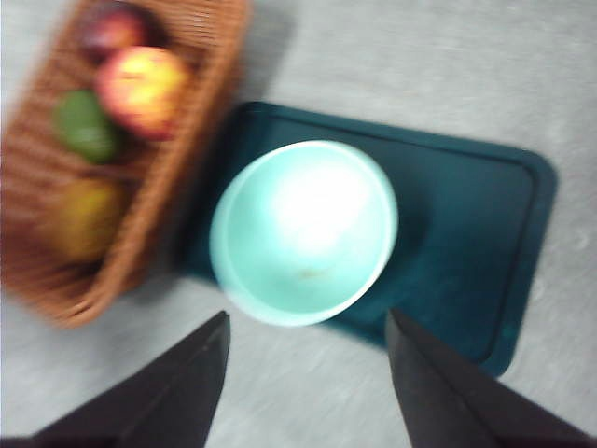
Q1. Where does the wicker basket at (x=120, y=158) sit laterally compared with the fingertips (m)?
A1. 0.172 m to the left

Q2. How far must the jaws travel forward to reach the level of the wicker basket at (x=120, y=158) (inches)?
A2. About 11.2 in

